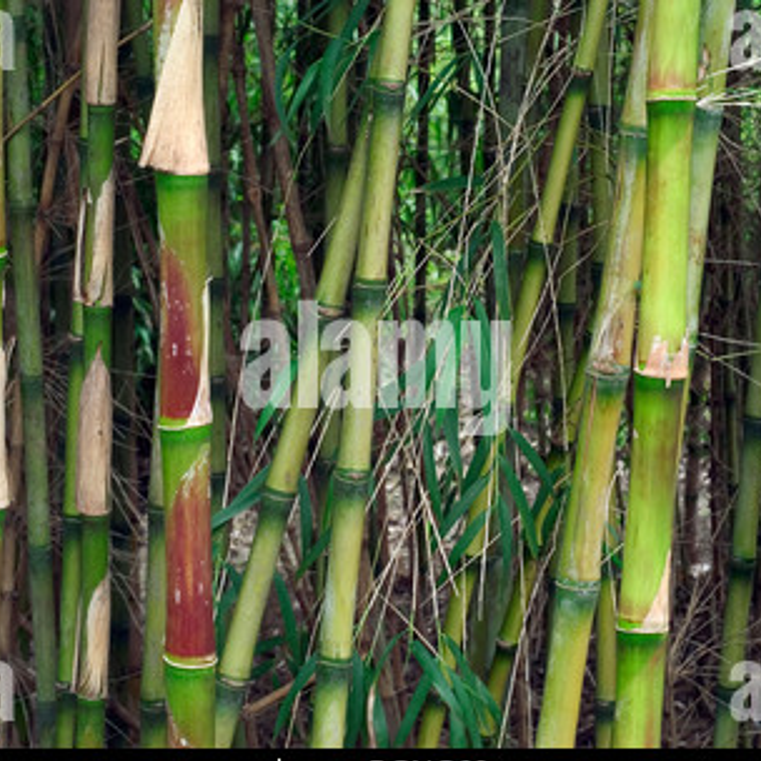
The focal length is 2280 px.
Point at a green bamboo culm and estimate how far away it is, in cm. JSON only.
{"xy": [291, 456], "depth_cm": 231.5}
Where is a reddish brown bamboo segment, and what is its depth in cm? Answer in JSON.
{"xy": [188, 569], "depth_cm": 214.4}
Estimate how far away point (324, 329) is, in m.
2.302
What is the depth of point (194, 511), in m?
2.137
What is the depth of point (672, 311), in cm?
201.1
